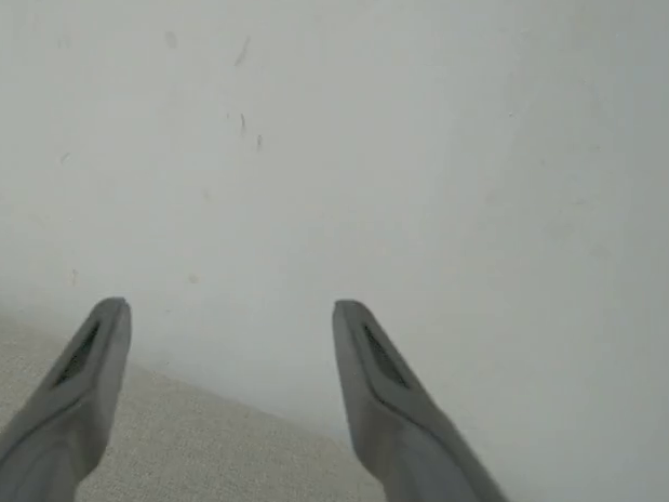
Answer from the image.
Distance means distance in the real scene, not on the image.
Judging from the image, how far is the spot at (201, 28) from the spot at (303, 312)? around 10.4 inches
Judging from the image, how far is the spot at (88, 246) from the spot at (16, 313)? around 5.2 inches
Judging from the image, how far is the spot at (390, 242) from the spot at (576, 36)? around 7.8 inches
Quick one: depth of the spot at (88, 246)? around 20.1 inches
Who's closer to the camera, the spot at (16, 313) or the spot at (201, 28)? the spot at (201, 28)
